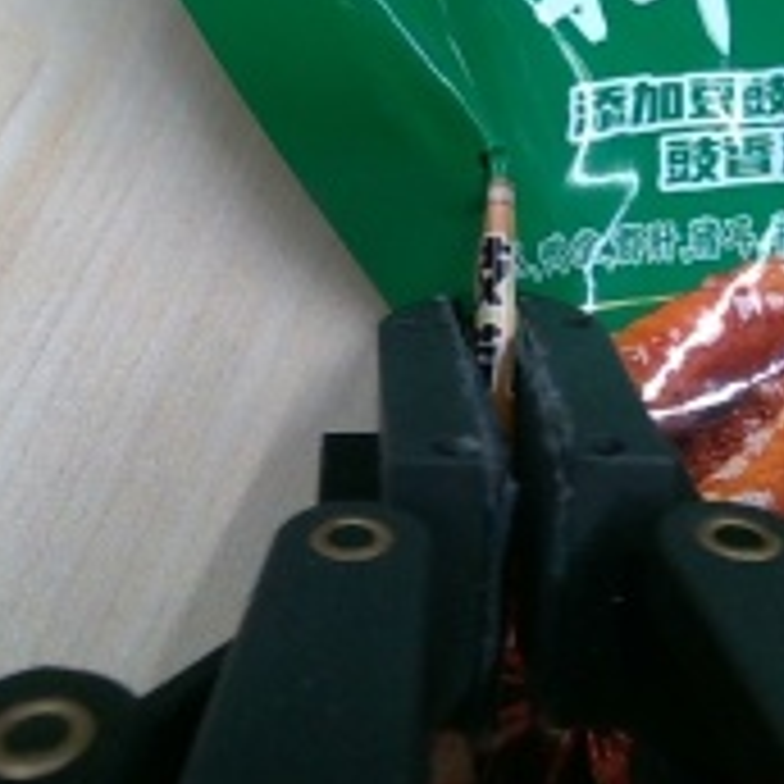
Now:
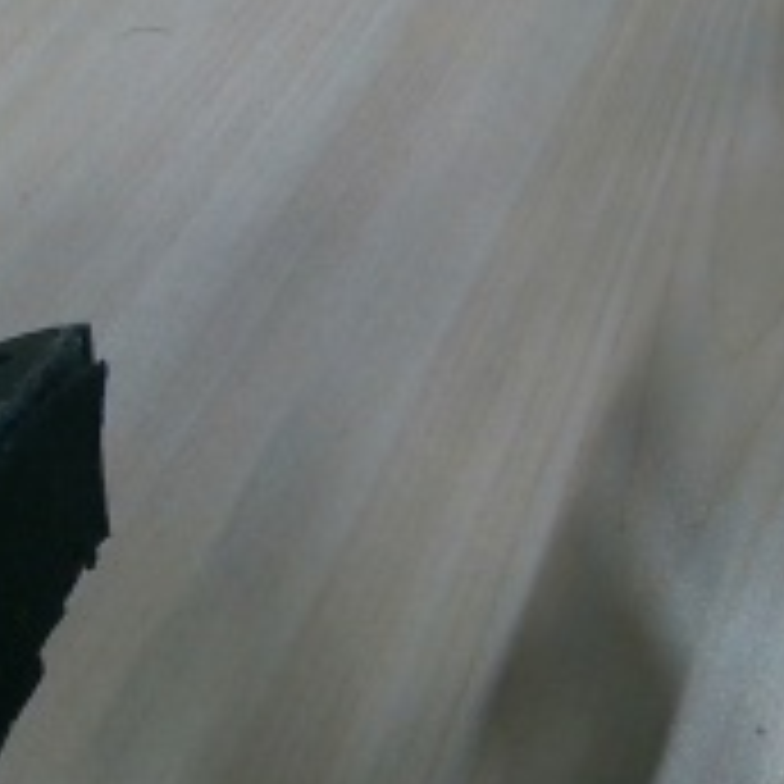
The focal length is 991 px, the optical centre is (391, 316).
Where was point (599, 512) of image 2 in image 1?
out of view
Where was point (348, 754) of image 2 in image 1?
out of view
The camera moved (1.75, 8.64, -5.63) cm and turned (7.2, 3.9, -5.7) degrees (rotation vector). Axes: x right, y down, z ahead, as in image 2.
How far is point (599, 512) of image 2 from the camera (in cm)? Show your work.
Match in image 1: out of view, so can't triangulate
Estimated depth: about 13.0 cm
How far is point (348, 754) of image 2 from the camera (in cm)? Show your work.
Match in image 1: out of view, so can't triangulate
Estimated depth: about 11.4 cm
